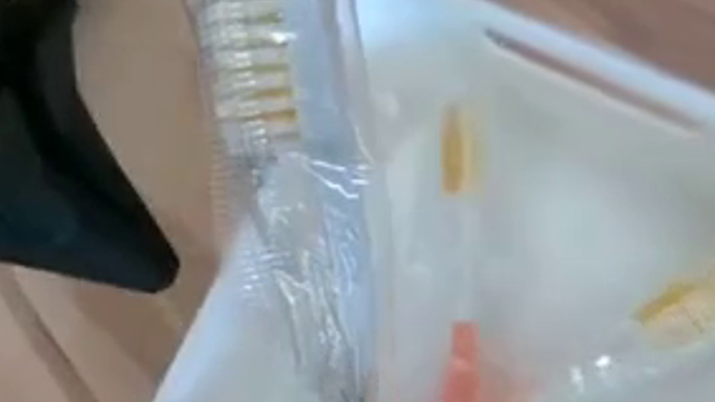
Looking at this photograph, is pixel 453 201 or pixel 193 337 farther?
pixel 193 337

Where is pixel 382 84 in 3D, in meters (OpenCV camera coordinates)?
(0.007, -0.036, 0.268)

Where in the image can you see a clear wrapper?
(291, 145)

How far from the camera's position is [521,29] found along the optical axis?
25.5 cm

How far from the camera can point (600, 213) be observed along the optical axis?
237mm

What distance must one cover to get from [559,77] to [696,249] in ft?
0.204

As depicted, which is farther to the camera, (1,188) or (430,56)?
(430,56)

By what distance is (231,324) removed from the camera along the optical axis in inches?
10.94

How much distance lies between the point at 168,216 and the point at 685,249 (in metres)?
0.180

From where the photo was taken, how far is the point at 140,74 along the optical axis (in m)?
0.326

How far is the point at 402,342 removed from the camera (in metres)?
0.252

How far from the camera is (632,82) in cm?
23.8

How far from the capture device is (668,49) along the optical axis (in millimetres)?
237

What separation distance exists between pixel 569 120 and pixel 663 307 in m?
0.059

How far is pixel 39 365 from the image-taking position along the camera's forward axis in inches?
13.06

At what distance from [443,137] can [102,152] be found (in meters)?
0.103

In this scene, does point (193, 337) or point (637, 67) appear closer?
point (637, 67)

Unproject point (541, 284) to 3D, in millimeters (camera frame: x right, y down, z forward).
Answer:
(52, 25, 240)
